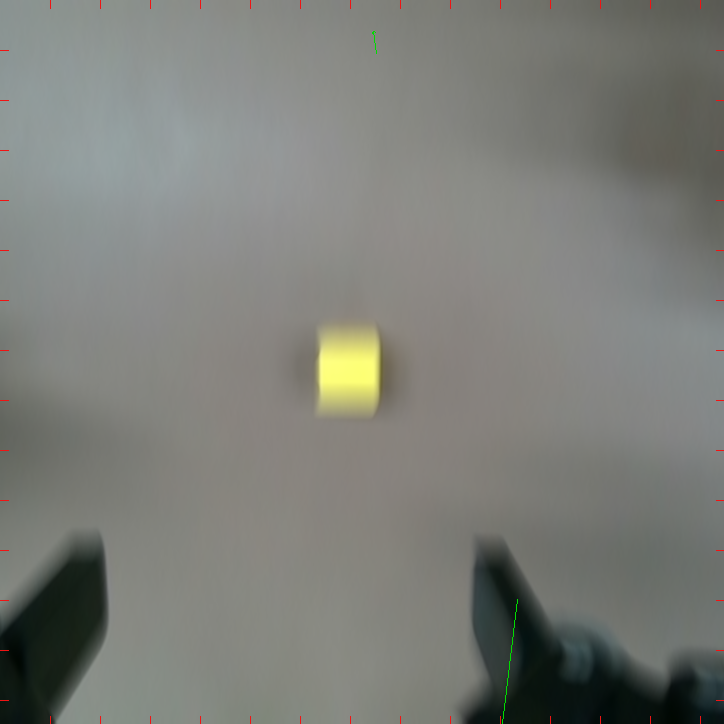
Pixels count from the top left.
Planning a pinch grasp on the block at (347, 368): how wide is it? about 5.2 centimetres
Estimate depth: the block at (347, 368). about 51.8 centimetres
